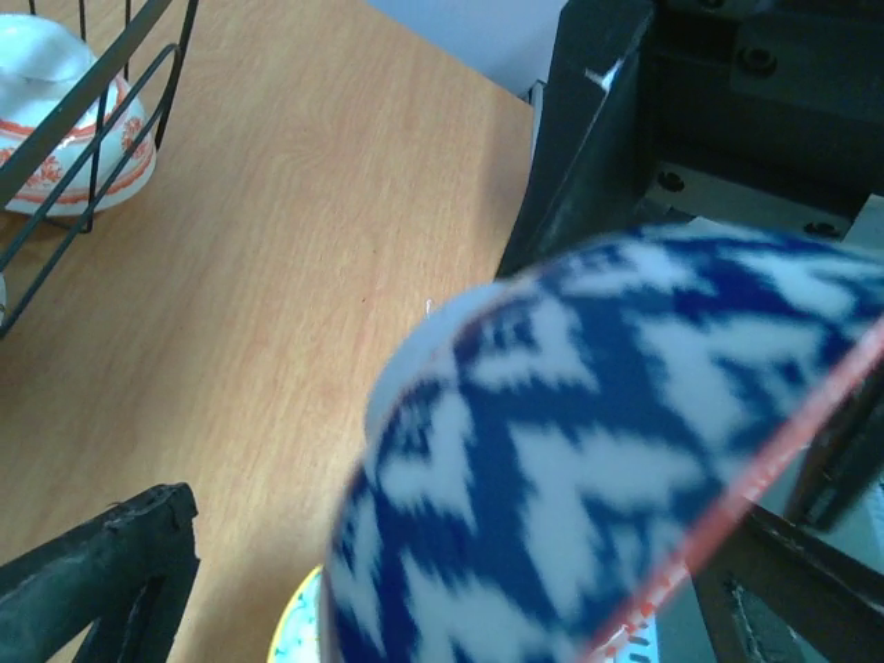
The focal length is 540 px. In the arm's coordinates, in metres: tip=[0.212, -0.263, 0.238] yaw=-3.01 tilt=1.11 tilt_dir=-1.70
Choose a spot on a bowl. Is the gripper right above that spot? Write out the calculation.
Bowl: pixel (44, 58)
Spot straight below the gripper: (441, 518)
Error right in the picture ~ -0.156 m
Error up in the picture ~ 0.231 m
Picture right, in the arm's axes = (cos(yaw), sin(yaw)) = (cos(-3.01), sin(-3.01)) = (-0.991, -0.131)
Picture up, in the arm's axes = (-sin(yaw), cos(yaw)) = (0.131, -0.991)
Move = error right * picture right + error up * picture up = -0.156 * (-0.991, -0.131) + 0.231 * (0.131, -0.991) = (0.185, -0.208) m
Target = tip + move = (0.212, -0.263) + (0.185, -0.208) = (0.397, -0.471) m
Distance to move = sqrt(0.185**2 + (-0.208)**2) = 0.278 m
Lined up (within 0.02 m)? 0.278 >= 0.02, so no
